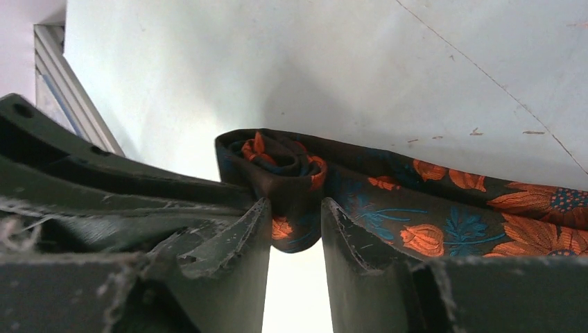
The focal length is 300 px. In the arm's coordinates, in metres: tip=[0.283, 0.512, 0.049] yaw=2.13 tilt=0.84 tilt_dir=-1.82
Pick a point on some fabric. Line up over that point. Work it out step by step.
Fabric: pixel (439, 211)
Spot straight below the gripper: (295, 202)
Gap right in the picture ≈ 0.061 m
Gap up in the picture ≈ 0.003 m
Picture right, in the arm's axes = (cos(yaw), sin(yaw)) = (cos(2.13), sin(2.13)) = (-0.531, 0.848)
Picture up, in the arm's axes = (-sin(yaw), cos(yaw)) = (-0.848, -0.531)
Move = gap right × picture right + gap up × picture up = 0.061 × (-0.531, 0.848) + 0.003 × (-0.848, -0.531) = (-0.035, 0.050) m
New position = tip + move = (0.283, 0.512) + (-0.035, 0.050) = (0.248, 0.562) m
Distance to move = √((-0.035)² + 0.050²) = 0.061 m
Lined up before moving (within 0.02 m)? 0.061 ≥ 0.02, so no
